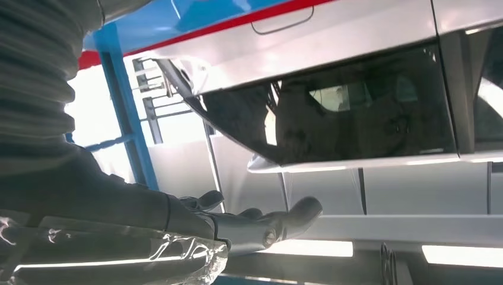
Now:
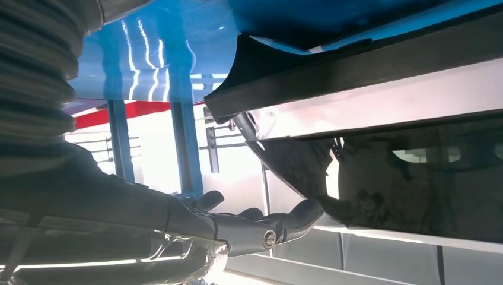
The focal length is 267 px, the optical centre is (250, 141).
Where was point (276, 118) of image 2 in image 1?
[207, 72]
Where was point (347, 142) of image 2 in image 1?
[272, 88]
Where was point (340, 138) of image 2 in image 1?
[266, 86]
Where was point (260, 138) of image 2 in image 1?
[195, 93]
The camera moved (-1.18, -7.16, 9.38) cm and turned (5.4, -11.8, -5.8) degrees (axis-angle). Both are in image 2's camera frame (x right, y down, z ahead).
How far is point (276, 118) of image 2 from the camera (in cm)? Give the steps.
Match in image 1: (207, 72)
Lens distortion: small
Without the rotation = (207, 72) rotated by (-5.4, 11.8, 5.8) degrees = (268, 98)
Disparity in y = 98 - 118 = -20 px
Pixels from centre = 98 - 141 = -43 px
Depth = (focal length · move down - pixels from centre · move ahead) / disparity = (267 · (-7.16) - (-43) · 9.38) / (-20) = (-1911.72 - (-403.34)) / (-20) = -1508.38 / (-20) = 75.4 cm
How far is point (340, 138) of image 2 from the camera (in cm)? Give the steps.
Match in image 1: (266, 86)
Lens distortion: small
Without the rotation = (266, 86) rotated by (-5.4, 11.8, 5.8) degrees = (326, 115)
Disparity in y = 115 - 138 = -23 px
Pixels from centre = 115 - 141 = -26 px
Depth = (focal length · move down - pixels from centre · move ahead) / disparity = (267 · (-7.16) - (-26) · 9.38) / (-23) = (-1911.72 - (-243.88)) / (-23) = -1667.84 / (-23) = 72.5 cm
